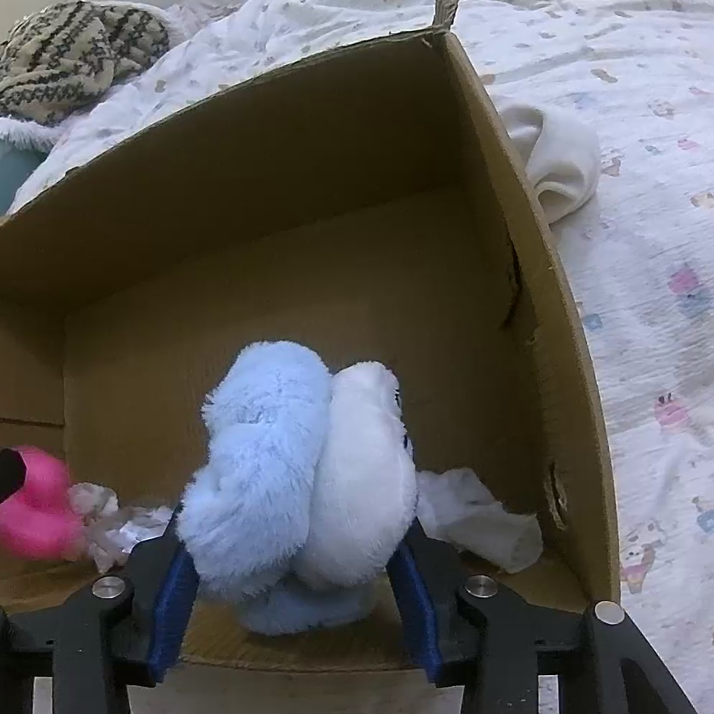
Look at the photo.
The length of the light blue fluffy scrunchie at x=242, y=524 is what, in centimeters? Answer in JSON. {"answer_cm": 6.2}
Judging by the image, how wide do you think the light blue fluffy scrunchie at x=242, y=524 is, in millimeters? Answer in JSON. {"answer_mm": 23}
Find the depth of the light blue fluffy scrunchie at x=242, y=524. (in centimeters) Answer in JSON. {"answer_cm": 8.5}
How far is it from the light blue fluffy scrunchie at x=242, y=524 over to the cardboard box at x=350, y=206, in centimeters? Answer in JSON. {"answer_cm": 17.7}
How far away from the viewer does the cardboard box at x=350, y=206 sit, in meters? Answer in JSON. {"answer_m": 0.210}
